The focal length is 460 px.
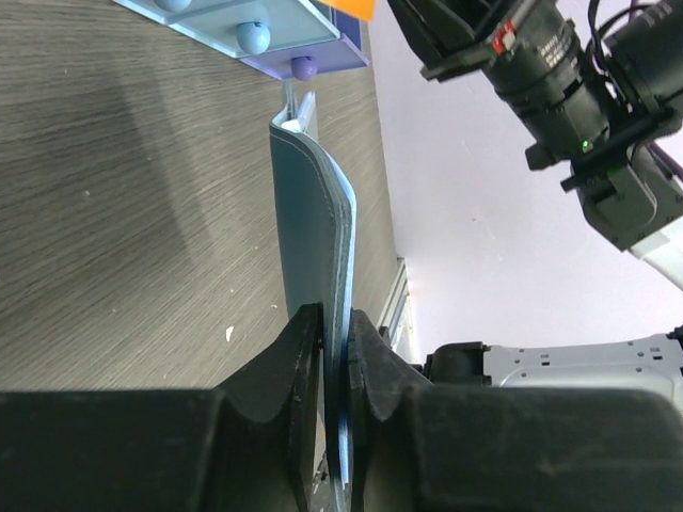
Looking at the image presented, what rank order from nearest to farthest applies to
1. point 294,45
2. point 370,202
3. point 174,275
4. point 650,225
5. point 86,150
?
point 86,150
point 174,275
point 294,45
point 650,225
point 370,202

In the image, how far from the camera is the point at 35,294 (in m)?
0.171

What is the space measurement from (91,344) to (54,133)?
8.7cm

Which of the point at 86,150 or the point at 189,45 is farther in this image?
the point at 189,45

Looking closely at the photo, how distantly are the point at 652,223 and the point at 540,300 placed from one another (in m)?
0.493

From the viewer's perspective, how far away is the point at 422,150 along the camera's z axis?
74.9cm

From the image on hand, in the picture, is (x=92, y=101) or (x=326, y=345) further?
(x=92, y=101)

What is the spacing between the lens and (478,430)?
0.032m

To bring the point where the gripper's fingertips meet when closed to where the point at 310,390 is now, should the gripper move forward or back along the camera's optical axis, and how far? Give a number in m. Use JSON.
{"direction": "back", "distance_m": 0.045}

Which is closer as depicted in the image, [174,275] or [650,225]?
[174,275]

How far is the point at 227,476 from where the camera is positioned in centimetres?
4.0

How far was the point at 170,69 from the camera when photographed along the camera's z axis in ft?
0.820

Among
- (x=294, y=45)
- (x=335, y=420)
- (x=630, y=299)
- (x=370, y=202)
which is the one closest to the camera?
(x=335, y=420)

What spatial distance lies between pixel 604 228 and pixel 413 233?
18.68 inches

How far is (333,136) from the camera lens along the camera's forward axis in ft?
1.656

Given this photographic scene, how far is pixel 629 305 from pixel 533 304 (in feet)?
0.489

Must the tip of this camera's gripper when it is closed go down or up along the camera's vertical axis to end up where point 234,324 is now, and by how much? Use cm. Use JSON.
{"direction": "down", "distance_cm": 2.6}

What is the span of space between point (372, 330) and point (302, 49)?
25.1 cm

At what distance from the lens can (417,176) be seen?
2.526 feet

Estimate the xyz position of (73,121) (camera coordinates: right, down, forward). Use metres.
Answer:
(-0.111, -0.056, 0.189)

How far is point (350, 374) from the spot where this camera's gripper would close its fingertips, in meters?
0.060

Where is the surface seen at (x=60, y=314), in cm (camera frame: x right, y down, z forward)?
(-11.1, 2.3, 18.0)

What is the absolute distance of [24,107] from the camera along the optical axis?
0.554 feet

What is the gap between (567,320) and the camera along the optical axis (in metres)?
0.811

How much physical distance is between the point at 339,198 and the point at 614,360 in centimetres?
47.0

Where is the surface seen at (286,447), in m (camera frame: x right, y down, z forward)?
(-0.008, 0.026, 0.063)

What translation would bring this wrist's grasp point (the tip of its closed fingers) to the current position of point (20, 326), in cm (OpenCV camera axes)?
(-11.2, 0.7, 1.6)
